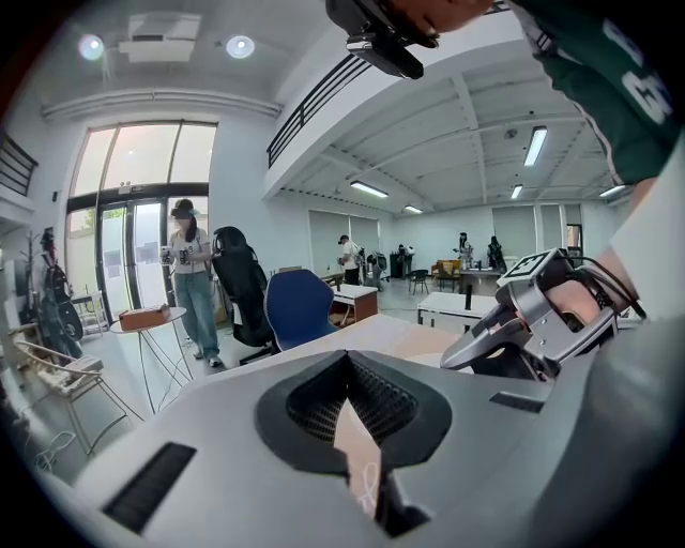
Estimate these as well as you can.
Operator: Between the blue chair at (300, 304) and the surface at (455, 233), how far is it, in m?
Robot: 5.5 meters
Operator: Measure the surface at (226, 167) to the surface at (254, 321), straight line. Report lengths in m.
Robot: 3.5 meters
Operator: What's the depth to the blue chair at (300, 304), in m?
Robot: 0.9 meters
Operator: At what distance from the camera does the surface at (226, 167) appear, in m?
Robot: 2.5 meters
Operator: From where this photo was taken, how far away is the surface at (455, 233), in m?
Robot: 4.5 meters
Operator: At what distance from the camera does the surface at (225, 172) appear, in m?
Robot: 2.6 meters
Operator: Would you say the surface at (467, 226) lies more than 8 meters from where the camera is? Yes or no?
Robot: No
